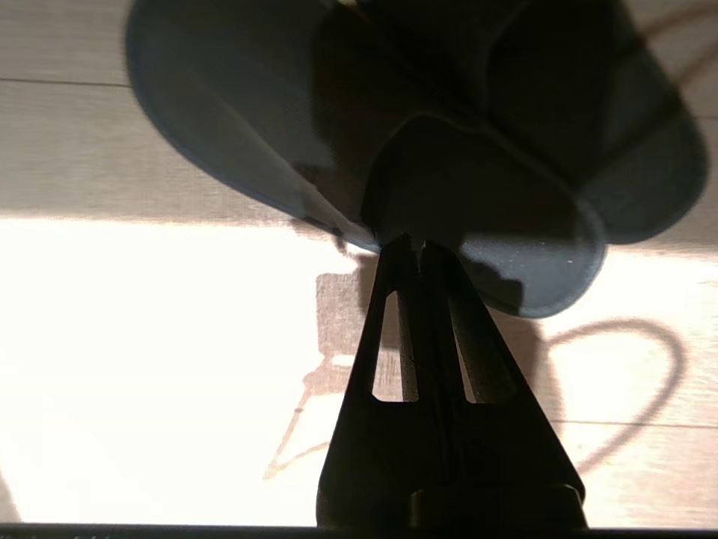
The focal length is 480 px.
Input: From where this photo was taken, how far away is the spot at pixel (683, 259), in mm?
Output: 289
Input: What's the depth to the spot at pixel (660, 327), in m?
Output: 0.30
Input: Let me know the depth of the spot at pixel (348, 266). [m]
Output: 0.30
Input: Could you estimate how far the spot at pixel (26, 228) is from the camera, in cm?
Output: 30
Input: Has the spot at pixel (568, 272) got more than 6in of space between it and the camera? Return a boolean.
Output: true
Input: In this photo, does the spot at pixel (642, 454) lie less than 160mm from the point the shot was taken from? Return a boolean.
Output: false
